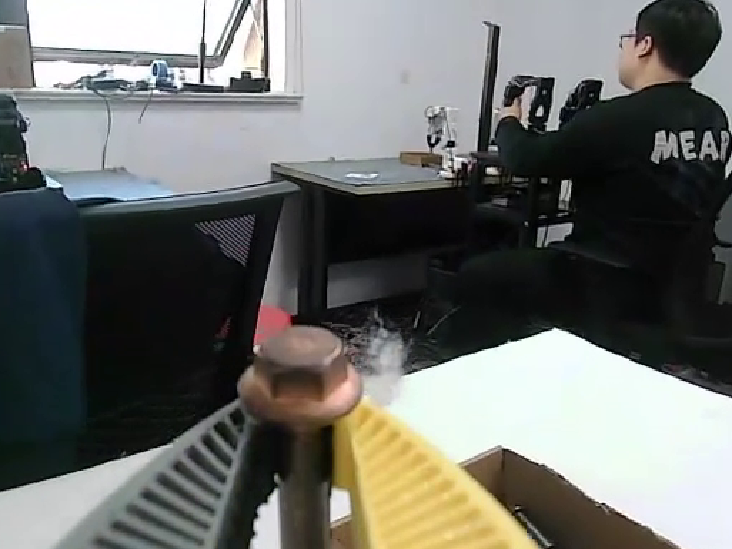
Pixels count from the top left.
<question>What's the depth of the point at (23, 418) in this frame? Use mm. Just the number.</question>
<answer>515</answer>
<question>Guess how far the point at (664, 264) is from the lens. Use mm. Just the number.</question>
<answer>1749</answer>
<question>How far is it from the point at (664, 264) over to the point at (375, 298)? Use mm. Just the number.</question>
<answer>1293</answer>
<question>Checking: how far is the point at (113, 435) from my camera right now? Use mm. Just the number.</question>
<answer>722</answer>
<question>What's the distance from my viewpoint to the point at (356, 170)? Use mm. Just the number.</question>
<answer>2539</answer>
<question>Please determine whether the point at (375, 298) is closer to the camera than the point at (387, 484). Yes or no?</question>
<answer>no</answer>
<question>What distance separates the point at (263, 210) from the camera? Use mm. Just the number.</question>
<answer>704</answer>
